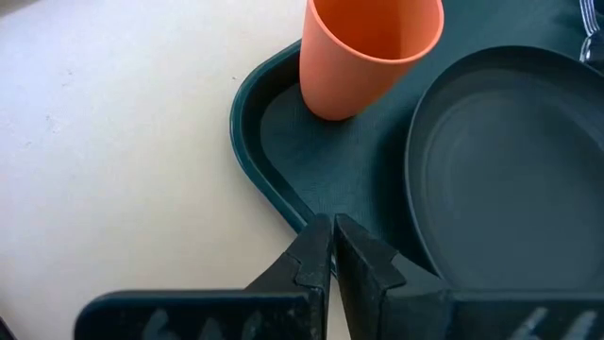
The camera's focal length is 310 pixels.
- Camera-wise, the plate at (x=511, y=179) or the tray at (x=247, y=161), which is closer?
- the tray
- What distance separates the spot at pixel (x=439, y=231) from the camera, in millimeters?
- approximately 253 millimeters
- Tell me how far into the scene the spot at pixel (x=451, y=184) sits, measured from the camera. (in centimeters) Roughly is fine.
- approximately 27 centimeters
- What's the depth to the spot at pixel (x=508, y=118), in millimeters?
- approximately 292 millimeters
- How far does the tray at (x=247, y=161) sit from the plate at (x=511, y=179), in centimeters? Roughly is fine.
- approximately 24 centimeters
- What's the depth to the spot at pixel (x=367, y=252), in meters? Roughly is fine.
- approximately 0.07 meters
